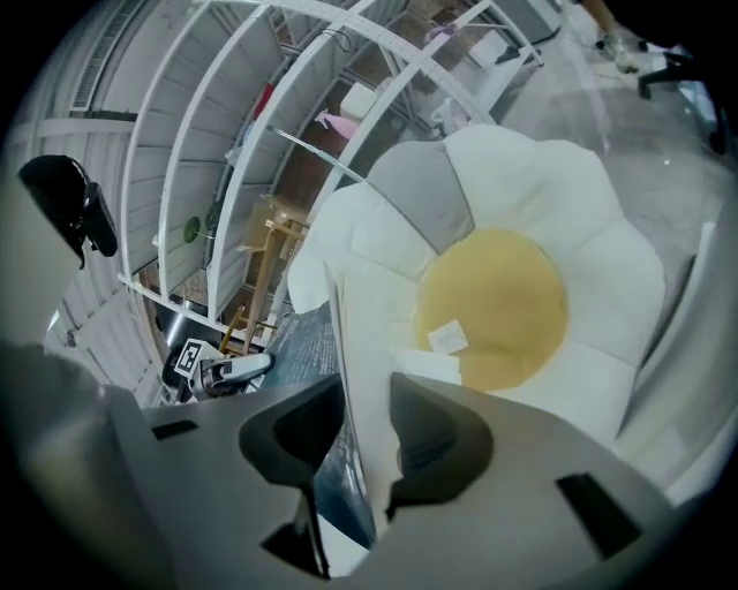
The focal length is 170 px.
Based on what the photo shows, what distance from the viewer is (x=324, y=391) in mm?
78

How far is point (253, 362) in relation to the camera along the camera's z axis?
0.658 feet

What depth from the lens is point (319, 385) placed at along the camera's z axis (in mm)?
80

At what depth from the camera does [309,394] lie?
2.79 inches

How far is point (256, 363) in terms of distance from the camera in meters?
0.20
